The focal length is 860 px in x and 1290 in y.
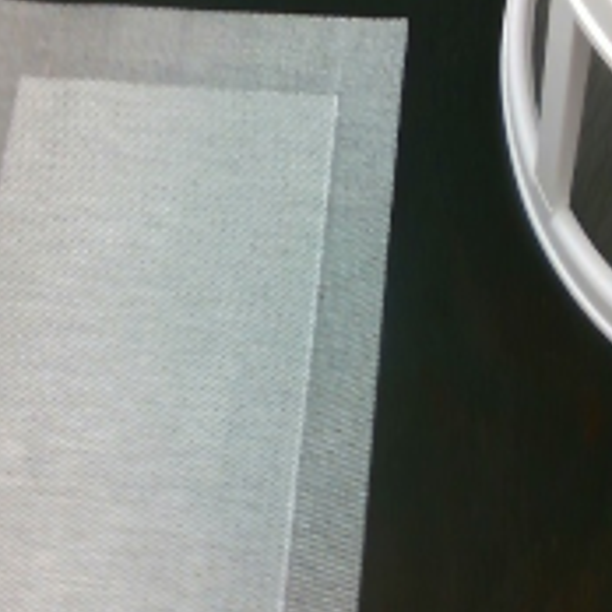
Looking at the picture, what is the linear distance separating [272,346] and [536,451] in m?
0.162

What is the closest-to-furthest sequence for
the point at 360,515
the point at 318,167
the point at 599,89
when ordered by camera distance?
the point at 360,515 < the point at 599,89 < the point at 318,167

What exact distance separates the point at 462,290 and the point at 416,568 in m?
0.116

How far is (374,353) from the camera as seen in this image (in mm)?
515

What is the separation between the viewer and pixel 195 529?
19.81 inches

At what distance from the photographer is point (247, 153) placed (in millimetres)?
572

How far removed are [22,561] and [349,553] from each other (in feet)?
0.630

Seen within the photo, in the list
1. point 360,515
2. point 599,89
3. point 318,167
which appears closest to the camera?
point 360,515

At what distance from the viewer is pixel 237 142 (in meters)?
0.575

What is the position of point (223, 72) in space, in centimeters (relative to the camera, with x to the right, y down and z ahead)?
(-5.6, -10.7, 59.4)

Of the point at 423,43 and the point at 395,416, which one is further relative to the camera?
the point at 423,43

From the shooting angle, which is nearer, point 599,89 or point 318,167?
point 599,89

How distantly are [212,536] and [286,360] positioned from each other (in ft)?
0.268

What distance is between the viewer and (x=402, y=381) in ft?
1.663

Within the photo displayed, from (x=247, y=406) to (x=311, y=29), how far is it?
186 mm

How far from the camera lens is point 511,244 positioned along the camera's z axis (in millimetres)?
520

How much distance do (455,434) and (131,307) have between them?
21.0 cm

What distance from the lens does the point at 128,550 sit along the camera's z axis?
0.506 metres

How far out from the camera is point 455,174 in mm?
541

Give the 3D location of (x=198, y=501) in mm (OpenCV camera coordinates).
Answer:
(-62, 76, 508)

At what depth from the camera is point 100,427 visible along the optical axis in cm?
53.2

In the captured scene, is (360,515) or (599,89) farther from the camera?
(599,89)

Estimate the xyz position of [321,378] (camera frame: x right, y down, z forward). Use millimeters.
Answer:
(10, 29, 517)
